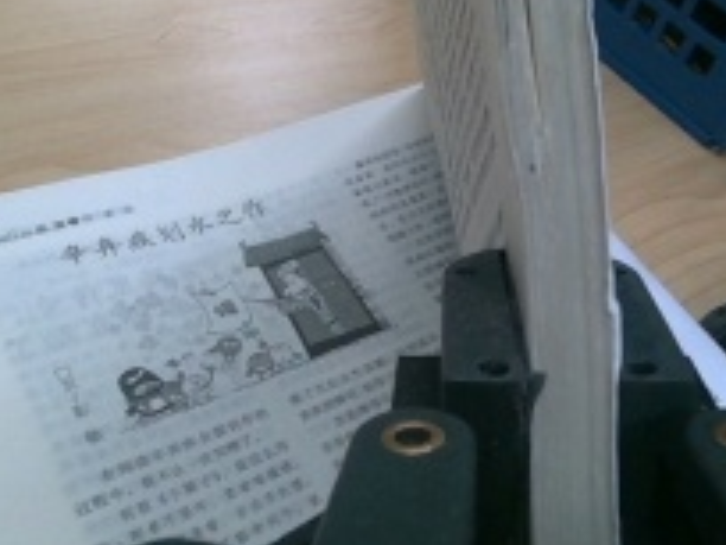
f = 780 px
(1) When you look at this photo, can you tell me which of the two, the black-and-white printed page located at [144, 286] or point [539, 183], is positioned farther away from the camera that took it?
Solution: The black-and-white printed page located at [144, 286].
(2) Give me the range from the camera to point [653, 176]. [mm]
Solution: Approx. 310 mm.
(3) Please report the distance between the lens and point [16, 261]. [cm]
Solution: Approx. 21.8 cm.
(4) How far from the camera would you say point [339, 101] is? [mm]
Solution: Approx. 299 mm.
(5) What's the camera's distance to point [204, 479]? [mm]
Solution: Approx. 183 mm.
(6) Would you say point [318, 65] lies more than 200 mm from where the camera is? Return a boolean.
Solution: True
